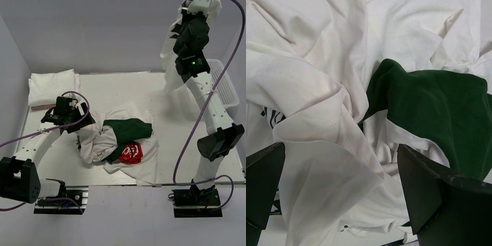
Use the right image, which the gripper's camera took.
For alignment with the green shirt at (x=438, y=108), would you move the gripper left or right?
right
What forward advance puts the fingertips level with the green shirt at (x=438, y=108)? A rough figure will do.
~7 cm
